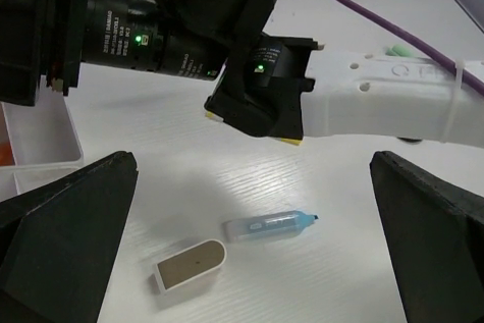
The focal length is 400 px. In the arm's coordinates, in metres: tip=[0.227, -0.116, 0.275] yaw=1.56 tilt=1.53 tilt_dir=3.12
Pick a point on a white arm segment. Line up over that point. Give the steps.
White arm segment: at (387, 73)
Spot straight below the gripper: (172, 305)
Offset right in the picture: about 0.112 m
Offset up in the picture: about 0.117 m
Picture right, in the arm's axes = (cos(yaw), sin(yaw)) = (cos(1.56), sin(1.56)) = (0.011, 1.000)
Picture up, in the arm's axes = (-sin(yaw), cos(yaw)) = (-1.000, 0.011)
Move = offset right * picture right + offset up * picture up = 0.112 * (0.011, 1.000) + 0.117 * (-1.000, 0.011) = (-0.116, 0.113) m
Target = tip + move = (0.227, -0.116) + (-0.116, 0.113) = (0.111, -0.003) m
Length of the move = sqrt((-0.116)^2 + 0.113^2) = 0.162 m
Lined up to begin with (within 0.02 m)? 0.162 >= 0.02, so no
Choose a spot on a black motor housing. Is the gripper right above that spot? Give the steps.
Black motor housing: at (127, 43)
Spot straight below the gripper: (172, 305)
Offset right in the picture: about -0.068 m
Offset up in the picture: about 0.128 m
Picture right, in the arm's axes = (cos(yaw), sin(yaw)) = (cos(1.56), sin(1.56)) = (0.011, 1.000)
Picture up, in the arm's axes = (-sin(yaw), cos(yaw)) = (-1.000, 0.011)
Move = offset right * picture right + offset up * picture up = -0.068 * (0.011, 1.000) + 0.128 * (-1.000, 0.011) = (-0.129, -0.067) m
Target = tip + move = (0.227, -0.116) + (-0.129, -0.067) = (0.098, -0.183) m
Length of the move = sqrt((-0.129)^2 + (-0.067)^2) = 0.145 m
Lined up (within 0.02 m)? 0.145 >= 0.02, so no
